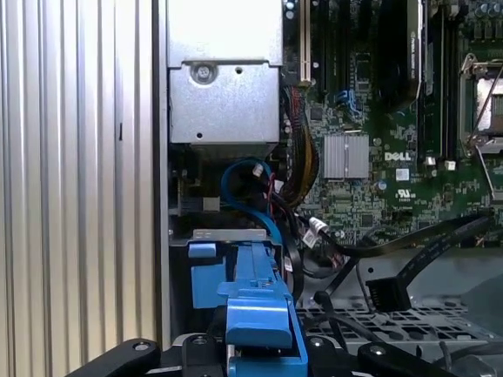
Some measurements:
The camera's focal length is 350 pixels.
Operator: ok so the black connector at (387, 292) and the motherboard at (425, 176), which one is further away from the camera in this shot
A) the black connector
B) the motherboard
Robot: B
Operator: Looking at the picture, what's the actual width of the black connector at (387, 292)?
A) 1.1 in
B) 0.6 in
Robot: B
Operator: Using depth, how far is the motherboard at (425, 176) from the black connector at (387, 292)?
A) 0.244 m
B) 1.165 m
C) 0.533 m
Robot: A
